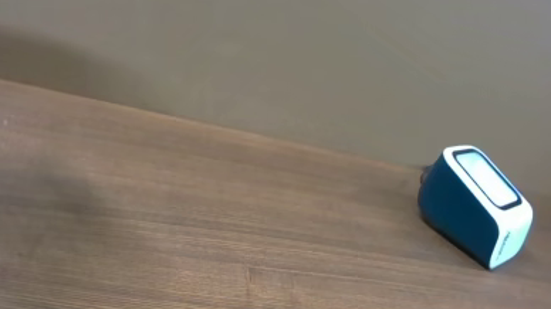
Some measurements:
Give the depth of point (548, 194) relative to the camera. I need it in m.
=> Roughly 0.742 metres.
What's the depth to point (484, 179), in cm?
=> Looks like 50.8 centimetres.
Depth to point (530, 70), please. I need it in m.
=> It's 0.633 metres away.
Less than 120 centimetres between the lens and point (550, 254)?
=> Yes.
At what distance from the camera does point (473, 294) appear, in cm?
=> About 43.7 centimetres from the camera.
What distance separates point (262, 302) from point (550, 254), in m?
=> Roughly 0.413 metres.
